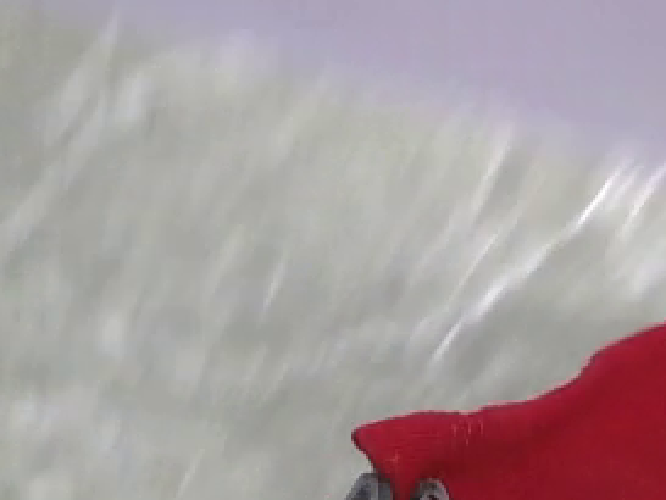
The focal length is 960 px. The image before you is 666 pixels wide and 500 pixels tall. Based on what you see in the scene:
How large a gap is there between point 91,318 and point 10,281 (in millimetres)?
42

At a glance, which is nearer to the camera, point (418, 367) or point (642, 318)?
point (418, 367)

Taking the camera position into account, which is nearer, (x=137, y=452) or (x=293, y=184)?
(x=137, y=452)

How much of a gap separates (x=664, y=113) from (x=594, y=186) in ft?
0.195

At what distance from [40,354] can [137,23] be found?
20.6 centimetres

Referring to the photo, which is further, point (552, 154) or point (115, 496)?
point (552, 154)

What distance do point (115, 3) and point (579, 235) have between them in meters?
0.295

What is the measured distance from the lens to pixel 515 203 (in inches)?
22.38

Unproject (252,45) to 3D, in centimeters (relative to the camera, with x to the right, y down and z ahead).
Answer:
(-4.4, -11.6, 57.8)

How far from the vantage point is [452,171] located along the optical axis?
57.1 cm

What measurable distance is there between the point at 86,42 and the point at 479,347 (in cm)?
27.5

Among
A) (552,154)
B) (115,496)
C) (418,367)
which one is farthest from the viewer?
(552,154)

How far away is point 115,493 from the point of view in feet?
1.480

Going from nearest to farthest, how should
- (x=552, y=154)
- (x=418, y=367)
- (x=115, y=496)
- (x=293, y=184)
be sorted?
(x=115, y=496)
(x=418, y=367)
(x=293, y=184)
(x=552, y=154)

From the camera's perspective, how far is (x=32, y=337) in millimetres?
480

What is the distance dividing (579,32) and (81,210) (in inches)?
11.00

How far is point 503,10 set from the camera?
522 mm

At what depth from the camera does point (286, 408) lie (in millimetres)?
485

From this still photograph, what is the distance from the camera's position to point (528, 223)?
564mm

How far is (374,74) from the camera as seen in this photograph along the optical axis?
0.582 metres

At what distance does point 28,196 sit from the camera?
0.515m

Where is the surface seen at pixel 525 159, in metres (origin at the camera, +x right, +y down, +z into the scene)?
(0.118, -0.054, 0.585)

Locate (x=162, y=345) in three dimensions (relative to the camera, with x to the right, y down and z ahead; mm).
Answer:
(-85, 49, 489)
